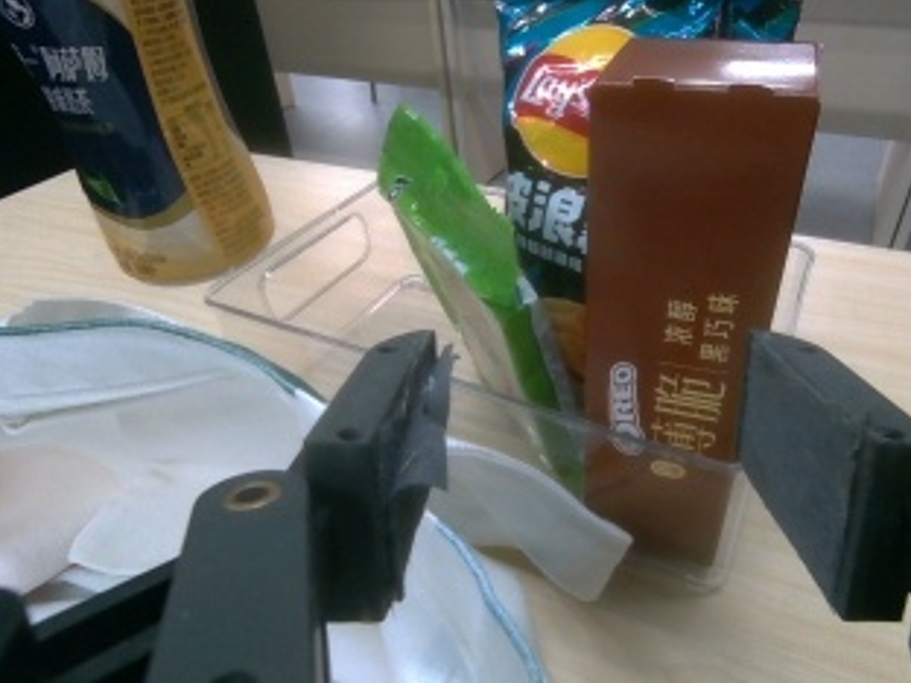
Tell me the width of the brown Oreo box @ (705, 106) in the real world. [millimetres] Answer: 52 millimetres or so.
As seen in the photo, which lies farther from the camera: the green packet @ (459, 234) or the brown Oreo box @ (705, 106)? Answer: The green packet is further away.
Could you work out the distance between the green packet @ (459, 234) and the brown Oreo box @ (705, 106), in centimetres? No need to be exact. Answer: It comes to 9 centimetres.
